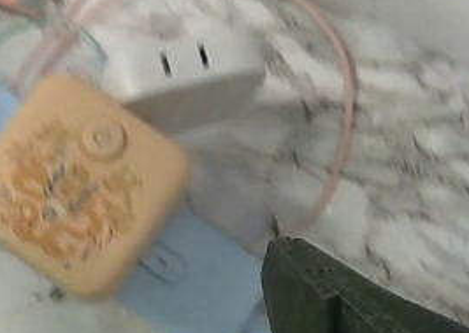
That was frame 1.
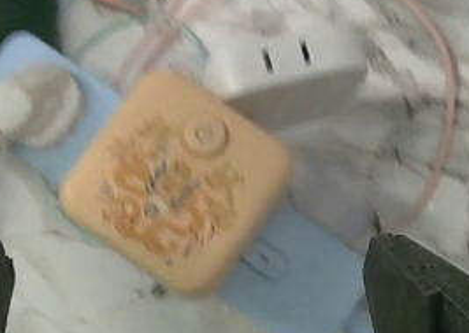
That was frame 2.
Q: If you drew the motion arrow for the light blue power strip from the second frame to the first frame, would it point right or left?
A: Left
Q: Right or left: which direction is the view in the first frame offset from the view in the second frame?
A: Right
